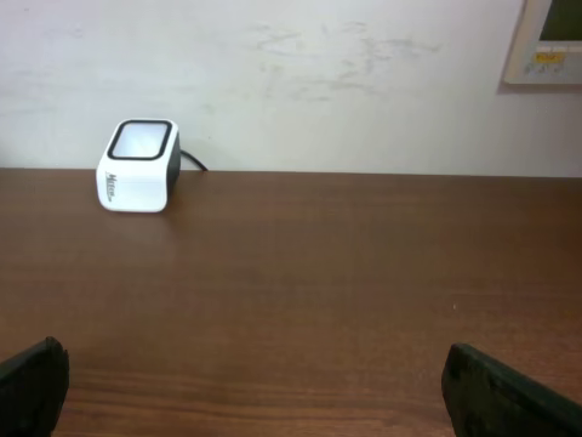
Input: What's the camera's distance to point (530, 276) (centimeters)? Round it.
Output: approx. 43 centimeters
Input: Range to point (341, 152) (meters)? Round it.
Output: approx. 0.63 meters
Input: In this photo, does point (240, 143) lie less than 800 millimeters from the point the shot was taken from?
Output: yes
